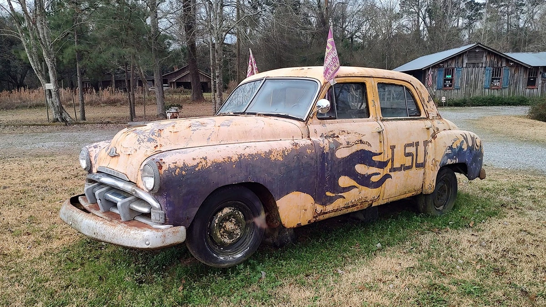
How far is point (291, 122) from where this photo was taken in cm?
386

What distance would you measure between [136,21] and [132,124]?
15.7 m

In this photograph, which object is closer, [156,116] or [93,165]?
[93,165]

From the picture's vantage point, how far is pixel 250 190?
11.5ft

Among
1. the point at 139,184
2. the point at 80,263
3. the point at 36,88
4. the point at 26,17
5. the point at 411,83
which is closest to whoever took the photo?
the point at 139,184

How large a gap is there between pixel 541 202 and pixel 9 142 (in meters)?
14.0

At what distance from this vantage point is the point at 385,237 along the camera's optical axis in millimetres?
4473

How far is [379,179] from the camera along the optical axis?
435 cm

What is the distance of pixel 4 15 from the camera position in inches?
1061

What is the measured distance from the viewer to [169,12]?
16.8 m

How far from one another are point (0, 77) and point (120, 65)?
22.1m

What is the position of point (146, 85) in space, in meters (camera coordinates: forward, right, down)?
(26.34, -8.69, -4.70)

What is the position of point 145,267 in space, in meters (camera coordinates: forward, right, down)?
(3.68, -1.22, 1.09)

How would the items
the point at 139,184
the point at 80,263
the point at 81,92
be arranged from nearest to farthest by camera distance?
1. the point at 139,184
2. the point at 80,263
3. the point at 81,92

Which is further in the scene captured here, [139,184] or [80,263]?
[80,263]

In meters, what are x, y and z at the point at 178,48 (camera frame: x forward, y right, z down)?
(19.77, -4.90, -5.43)

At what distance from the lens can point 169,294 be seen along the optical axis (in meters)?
3.21

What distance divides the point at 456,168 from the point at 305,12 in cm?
2566

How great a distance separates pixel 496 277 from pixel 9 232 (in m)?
5.26

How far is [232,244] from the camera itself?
3469mm

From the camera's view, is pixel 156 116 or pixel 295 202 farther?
pixel 156 116

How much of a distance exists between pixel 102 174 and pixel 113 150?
311 millimetres

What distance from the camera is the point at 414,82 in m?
5.08
